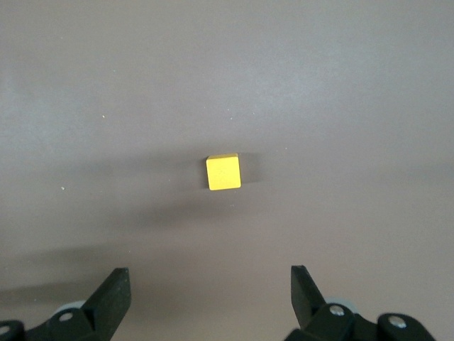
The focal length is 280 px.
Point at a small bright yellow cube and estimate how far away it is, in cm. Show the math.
Location: (223, 167)
Endpoints: (221, 155), (225, 189)
Apparent size = √((225 - 221)² + (189 - 155)²) = 34 px
True size ≈ 5.5 cm
Depth = focal length · true size / apparent size = 280 · 5.5 / 34 = 45.3 cm
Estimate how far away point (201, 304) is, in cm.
52.7
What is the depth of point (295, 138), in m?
0.462
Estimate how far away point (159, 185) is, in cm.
48.4
